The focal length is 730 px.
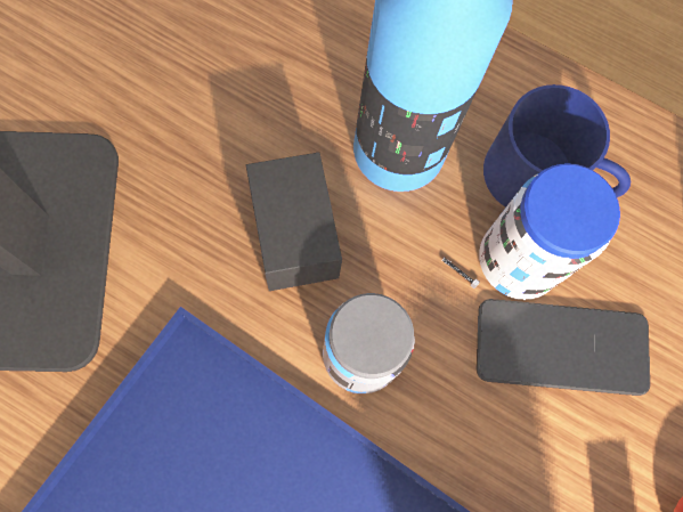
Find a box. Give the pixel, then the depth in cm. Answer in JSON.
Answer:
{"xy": [294, 221], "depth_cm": 60.0}

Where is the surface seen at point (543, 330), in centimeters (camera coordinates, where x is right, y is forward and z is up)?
(17.8, 64.1, -6.5)

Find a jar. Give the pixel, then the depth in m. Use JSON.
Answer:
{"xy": [550, 230], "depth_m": 0.528}

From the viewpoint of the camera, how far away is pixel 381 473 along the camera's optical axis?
0.605 m

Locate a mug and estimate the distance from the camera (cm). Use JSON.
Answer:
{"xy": [549, 140], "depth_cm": 69.8}

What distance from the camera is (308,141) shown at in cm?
69.0

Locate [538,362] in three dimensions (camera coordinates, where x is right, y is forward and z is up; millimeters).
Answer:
(172, 633, -92)

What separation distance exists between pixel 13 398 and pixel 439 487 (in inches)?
14.48

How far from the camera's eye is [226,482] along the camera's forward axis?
597 mm

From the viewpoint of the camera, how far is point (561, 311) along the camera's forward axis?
2.122 feet

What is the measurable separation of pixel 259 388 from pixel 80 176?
253 millimetres

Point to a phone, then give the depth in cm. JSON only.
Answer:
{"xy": [563, 347], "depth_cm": 63.8}

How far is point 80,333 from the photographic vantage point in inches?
24.36

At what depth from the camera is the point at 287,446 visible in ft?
1.994

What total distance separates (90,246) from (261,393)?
0.657 feet

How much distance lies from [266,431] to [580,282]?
1.025ft

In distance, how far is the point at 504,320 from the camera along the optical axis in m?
0.642

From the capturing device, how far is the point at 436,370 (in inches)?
25.00
